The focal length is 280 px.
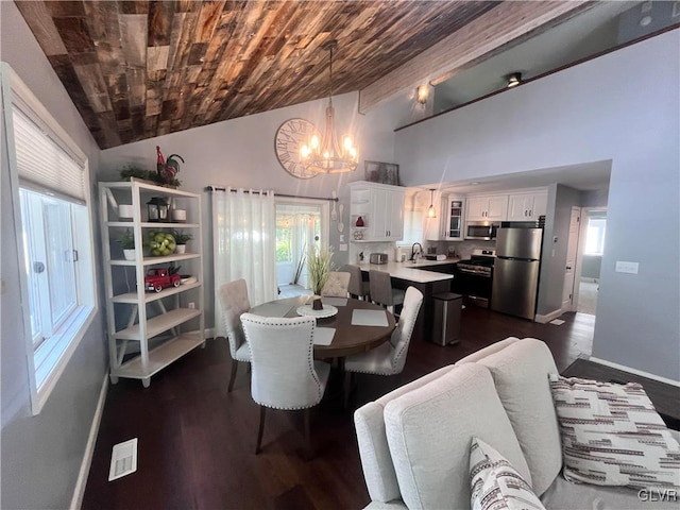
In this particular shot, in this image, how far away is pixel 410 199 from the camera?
18.6 feet

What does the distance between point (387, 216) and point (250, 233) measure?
2.34 metres

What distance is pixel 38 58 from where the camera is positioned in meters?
1.24

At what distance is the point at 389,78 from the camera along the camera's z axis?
3834 mm

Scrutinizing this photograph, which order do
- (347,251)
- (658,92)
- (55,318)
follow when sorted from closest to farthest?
(55,318), (658,92), (347,251)

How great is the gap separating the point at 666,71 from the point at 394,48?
2.39 metres

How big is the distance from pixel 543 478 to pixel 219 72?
2.97 m

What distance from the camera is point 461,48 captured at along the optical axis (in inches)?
112

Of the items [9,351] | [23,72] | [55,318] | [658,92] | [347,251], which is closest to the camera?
[9,351]

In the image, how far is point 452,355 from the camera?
131 inches

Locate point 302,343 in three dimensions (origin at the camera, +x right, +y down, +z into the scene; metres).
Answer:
(-0.22, 0.51, 1.65)

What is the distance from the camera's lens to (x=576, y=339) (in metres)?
3.88

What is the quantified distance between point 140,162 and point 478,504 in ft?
12.5

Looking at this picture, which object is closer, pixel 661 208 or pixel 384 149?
pixel 661 208

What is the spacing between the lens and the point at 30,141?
1230 millimetres

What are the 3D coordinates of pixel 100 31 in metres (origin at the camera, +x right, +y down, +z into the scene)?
(-1.06, -0.99, 1.25)

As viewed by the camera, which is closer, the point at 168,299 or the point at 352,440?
the point at 352,440

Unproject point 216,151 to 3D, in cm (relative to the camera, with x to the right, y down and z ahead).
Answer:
(-153, -128, 352)

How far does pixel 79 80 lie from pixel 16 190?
1028mm

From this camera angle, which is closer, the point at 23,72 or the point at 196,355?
the point at 23,72

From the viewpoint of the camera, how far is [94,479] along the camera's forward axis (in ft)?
5.41

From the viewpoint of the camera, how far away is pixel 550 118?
3.26 m

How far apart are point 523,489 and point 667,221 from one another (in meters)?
3.10
